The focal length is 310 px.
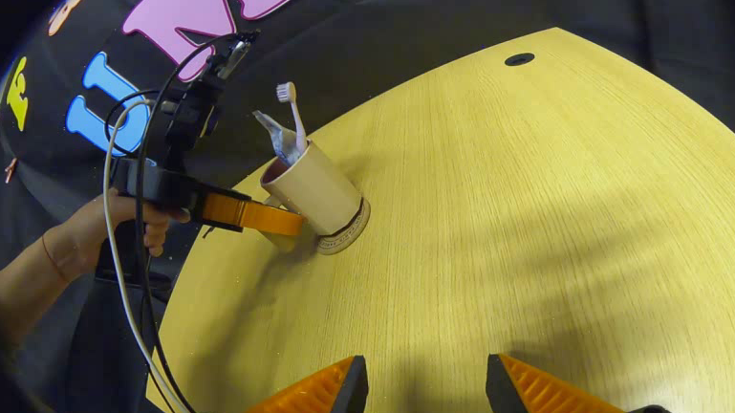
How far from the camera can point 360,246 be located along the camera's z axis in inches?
12.46

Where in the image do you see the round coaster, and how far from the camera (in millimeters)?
[350,235], 334 millimeters

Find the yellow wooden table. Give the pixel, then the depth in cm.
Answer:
[581, 239], 17.2 cm

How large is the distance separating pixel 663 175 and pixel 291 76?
2.065 feet

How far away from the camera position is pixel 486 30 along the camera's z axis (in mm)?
467

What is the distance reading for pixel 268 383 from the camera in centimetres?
26.1

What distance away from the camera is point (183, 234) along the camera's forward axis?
0.932 m

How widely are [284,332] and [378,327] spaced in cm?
12.8

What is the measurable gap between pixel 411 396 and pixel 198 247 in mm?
778

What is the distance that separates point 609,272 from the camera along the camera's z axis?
5.66 inches

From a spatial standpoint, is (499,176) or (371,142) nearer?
(499,176)

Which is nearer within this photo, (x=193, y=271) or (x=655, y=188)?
(x=655, y=188)

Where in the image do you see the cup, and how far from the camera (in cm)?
(314, 186), 32.0 cm

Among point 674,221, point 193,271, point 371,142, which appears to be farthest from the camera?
point 193,271

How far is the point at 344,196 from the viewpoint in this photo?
34.0 cm

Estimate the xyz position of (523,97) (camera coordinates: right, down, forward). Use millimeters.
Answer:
(186, -159, 323)

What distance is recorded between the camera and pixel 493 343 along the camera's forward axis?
16.5 cm

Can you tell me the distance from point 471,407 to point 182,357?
53.8cm

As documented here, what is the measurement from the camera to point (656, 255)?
126 millimetres

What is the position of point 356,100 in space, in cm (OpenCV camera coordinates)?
(-2.8, -25.8, 62.8)
